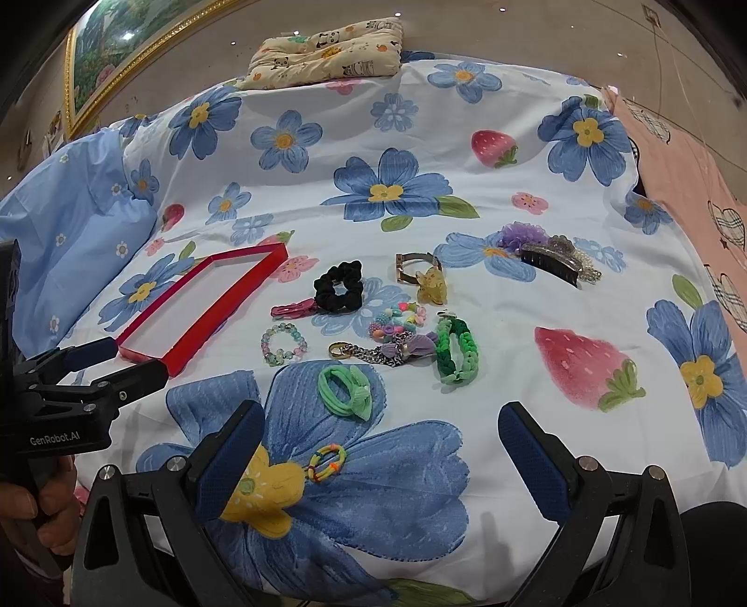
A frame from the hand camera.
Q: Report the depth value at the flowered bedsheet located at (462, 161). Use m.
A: 0.58 meters
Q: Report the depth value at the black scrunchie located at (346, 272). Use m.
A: 0.35 meters
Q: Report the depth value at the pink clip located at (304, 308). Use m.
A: 0.33 meters
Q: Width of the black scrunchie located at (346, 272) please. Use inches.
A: 2 inches
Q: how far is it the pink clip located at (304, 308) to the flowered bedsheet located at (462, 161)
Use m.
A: 0.52 meters
